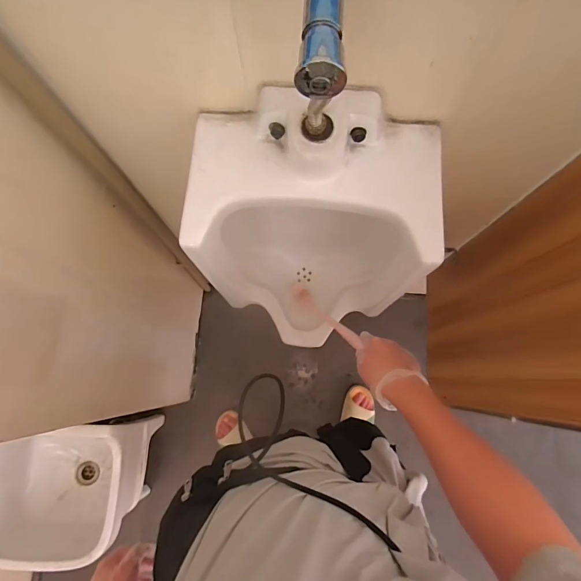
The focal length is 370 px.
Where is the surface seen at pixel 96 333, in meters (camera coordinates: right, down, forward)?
(-0.361, 0.080, 0.685)

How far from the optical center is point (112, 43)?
0.43m

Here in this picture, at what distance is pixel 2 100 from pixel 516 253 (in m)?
0.82

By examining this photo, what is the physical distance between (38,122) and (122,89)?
125 millimetres

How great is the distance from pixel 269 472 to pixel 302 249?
22.07 inches

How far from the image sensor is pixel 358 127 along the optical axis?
0.47 metres

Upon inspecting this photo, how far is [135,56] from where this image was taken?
45.0cm

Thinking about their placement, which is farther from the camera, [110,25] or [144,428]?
[144,428]

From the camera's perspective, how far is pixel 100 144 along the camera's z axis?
1.900 ft

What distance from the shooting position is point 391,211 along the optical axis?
47.7 cm

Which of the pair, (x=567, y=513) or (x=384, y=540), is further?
(x=567, y=513)

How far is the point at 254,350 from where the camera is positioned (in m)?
1.43

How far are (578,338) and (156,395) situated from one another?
96.5 cm

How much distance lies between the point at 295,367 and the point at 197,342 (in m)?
0.39

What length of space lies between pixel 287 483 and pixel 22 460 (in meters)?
1.03

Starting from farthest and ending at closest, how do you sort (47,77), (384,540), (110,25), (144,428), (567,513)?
1. (567,513)
2. (144,428)
3. (47,77)
4. (110,25)
5. (384,540)

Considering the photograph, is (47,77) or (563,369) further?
(563,369)

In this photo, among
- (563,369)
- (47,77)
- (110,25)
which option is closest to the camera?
(110,25)

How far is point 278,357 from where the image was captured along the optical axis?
141.8 cm

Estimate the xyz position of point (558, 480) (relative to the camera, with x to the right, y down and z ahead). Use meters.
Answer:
(0.961, 0.683, 1.319)

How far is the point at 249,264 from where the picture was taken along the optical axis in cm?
77.7

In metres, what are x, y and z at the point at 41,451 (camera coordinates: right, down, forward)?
(-0.741, 0.481, 1.095)

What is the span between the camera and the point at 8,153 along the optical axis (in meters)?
0.46
